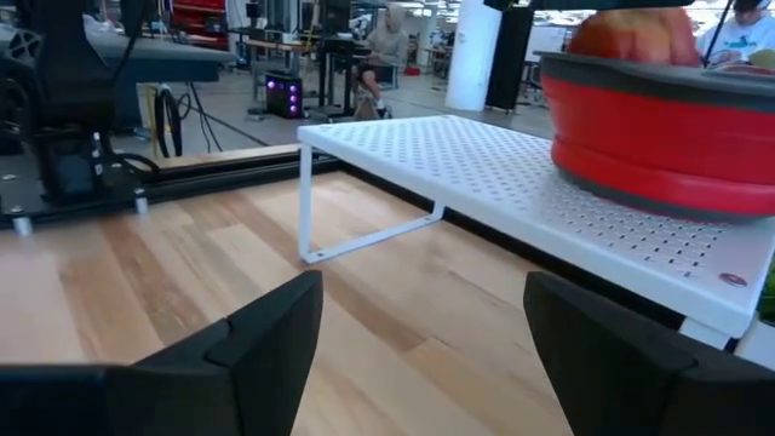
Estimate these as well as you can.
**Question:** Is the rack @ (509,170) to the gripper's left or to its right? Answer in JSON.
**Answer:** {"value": "right"}

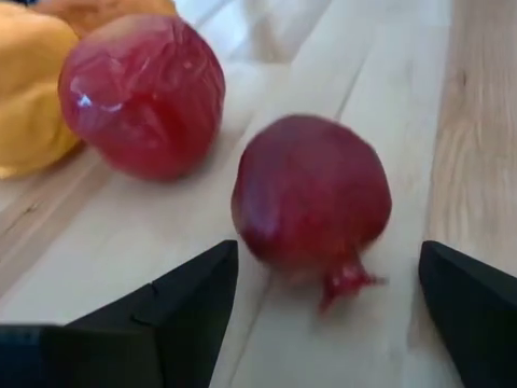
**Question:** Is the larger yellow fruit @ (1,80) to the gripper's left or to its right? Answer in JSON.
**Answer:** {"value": "left"}

